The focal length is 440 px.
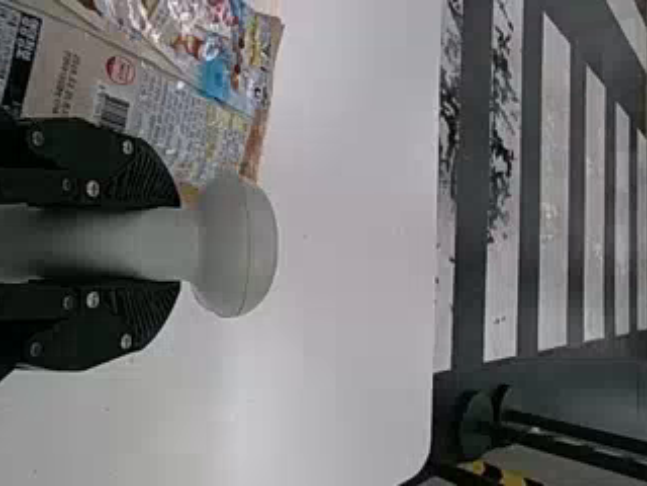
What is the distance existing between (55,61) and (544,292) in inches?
121.51

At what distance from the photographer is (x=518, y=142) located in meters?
2.598

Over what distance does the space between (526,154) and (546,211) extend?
1.511 ft

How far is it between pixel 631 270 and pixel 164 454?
5.360 m

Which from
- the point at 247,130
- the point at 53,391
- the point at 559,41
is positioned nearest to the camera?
the point at 53,391

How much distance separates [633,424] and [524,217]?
3.399 meters

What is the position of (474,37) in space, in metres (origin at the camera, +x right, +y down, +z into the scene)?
(0.770, -1.052, 2.242)

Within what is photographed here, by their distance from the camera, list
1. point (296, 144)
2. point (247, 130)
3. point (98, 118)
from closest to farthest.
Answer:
point (98, 118), point (247, 130), point (296, 144)

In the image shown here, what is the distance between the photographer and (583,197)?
11.287 feet

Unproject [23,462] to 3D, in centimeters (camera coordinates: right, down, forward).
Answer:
(-17.6, 12.9, 25.4)

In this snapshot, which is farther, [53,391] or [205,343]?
[205,343]

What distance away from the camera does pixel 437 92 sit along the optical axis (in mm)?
576

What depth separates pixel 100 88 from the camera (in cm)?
23.7

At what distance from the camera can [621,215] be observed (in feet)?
14.002

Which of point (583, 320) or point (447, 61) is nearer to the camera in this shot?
point (447, 61)

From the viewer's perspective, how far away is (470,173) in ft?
7.171

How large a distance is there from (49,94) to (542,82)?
325.4cm

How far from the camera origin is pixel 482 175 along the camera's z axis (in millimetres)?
2277

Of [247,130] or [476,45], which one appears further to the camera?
[476,45]

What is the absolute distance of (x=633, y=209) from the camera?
4635 mm

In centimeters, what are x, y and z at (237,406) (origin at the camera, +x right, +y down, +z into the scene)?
(-7.0, 13.3, 35.7)

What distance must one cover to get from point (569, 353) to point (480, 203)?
1658mm

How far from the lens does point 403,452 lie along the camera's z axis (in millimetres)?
510
